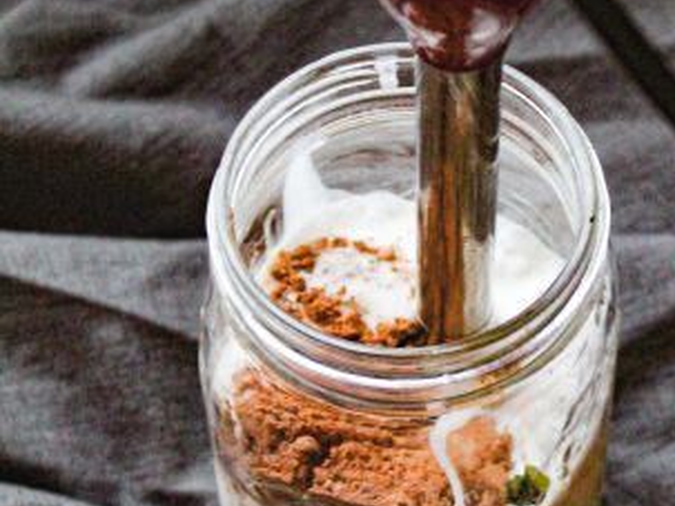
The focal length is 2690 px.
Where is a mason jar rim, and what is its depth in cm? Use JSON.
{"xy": [408, 359], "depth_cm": 59.0}
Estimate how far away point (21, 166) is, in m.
0.749
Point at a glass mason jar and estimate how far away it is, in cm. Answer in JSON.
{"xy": [411, 433], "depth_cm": 61.8}
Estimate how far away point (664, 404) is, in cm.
71.6
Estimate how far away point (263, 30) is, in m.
0.774
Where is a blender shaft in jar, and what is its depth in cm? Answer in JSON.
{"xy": [457, 197], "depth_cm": 59.4}
